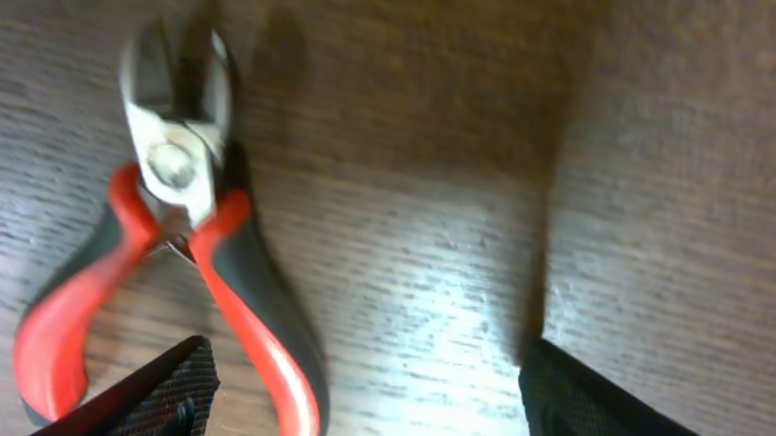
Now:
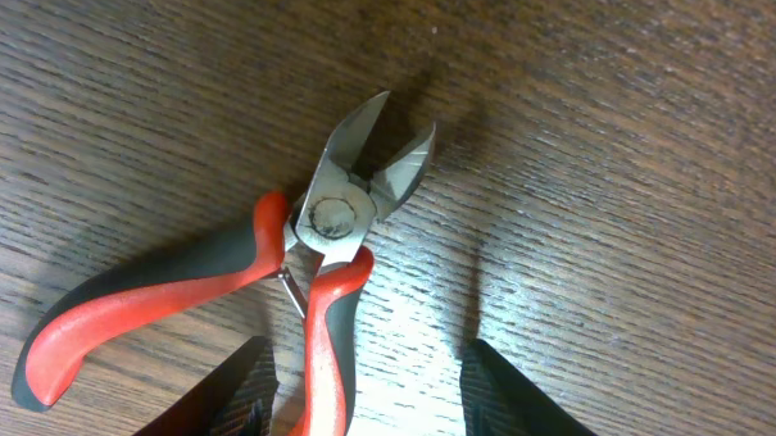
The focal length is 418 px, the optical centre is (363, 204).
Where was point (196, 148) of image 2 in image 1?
[30, 97]
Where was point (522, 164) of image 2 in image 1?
[353, 61]
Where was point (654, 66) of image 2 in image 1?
out of view
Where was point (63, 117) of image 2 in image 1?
out of view
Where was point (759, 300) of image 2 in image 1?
[684, 189]
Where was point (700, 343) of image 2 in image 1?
[630, 250]
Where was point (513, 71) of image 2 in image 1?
out of view
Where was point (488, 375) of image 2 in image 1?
on the gripper
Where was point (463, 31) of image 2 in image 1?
out of view
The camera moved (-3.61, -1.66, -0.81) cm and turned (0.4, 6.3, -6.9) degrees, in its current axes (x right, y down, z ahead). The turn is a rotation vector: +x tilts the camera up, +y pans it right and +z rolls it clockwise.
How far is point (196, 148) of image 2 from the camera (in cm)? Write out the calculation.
In image 1: (30, 97)
Lens distortion: small
Without the rotation = (30, 97) rotated by (-0.4, -6.3, 6.9) degrees = (-34, 44)
Disparity in x = -34 - 196 = -230 px
Pixels from centre = -34 - 363 = -397 px
Depth = (focal length * move right - pixels from centre * move ahead) / disparity = (418 * (-3.61) - (-397) * (-0.81)) / (-230) = (-1508.98 - 321.57) / (-230) = -1830.55 / (-230) = 8.0 cm
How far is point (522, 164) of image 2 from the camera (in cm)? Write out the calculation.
In image 1: (353, 61)
Lens distortion: small
Without the rotation = (353, 61) rotated by (-0.4, -6.3, 6.9) degrees = (324, 60)
Disparity in x = 324 - 522 = -198 px
Pixels from centre = 324 - 363 = -39 px
Depth = (focal length * move right - pixels from centre * move ahead) / disparity = (418 * (-3.61) - (-39) * (-0.81)) / (-198) = (-1508.98 - 31.59) / (-198) = -1540.57 / (-198) = 7.8 cm
